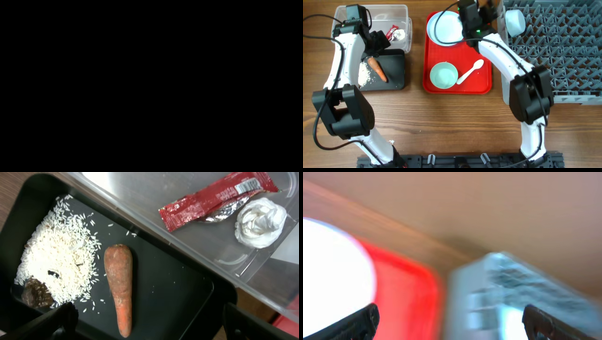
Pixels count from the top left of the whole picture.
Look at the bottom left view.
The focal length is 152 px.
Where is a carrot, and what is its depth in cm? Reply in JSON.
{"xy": [120, 286], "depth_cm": 18.3}
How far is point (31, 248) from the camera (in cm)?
19.8
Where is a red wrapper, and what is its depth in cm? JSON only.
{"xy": [210, 200], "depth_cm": 17.5}
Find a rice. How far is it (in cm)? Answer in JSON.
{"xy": [56, 258], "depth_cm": 20.1}
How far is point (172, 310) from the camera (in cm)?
21.9
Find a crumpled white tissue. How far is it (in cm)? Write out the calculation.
Position in the image: (261, 221)
Edge pixels: (239, 212), (279, 234)
Size in pixels = √((279 − 239)² + (234 − 212)²) = 46 px
True size ≈ 4.8 cm
Depth = focal length × true size ÷ size in pixels = 152 × 4.8 ÷ 46 = 15.9 cm
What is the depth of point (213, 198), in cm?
17.4
